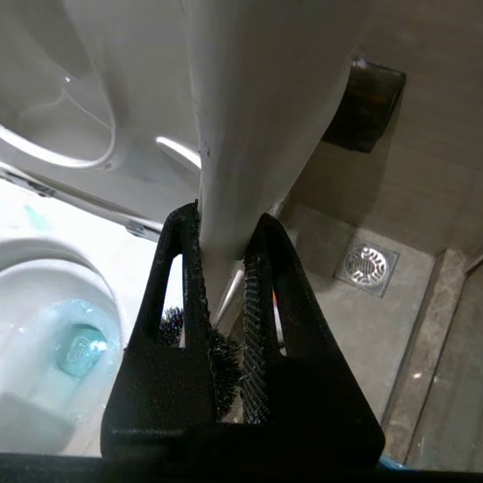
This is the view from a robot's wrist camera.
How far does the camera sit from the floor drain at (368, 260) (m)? approximately 0.876 m
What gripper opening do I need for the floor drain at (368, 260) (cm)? approximately 9.6 cm
